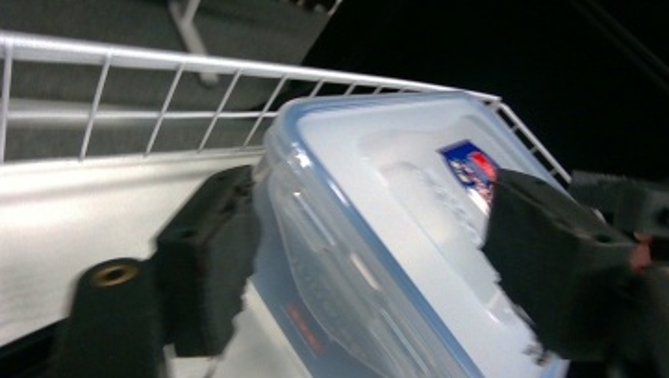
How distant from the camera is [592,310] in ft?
0.24

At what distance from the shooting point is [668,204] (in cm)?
20.8

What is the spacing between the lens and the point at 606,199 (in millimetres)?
267

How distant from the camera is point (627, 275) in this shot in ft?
0.23

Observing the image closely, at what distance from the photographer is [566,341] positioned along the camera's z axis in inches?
3.00

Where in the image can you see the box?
(388, 230)

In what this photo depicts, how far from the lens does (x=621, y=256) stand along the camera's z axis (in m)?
0.07

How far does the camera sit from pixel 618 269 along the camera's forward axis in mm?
71

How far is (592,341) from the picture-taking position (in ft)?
0.25
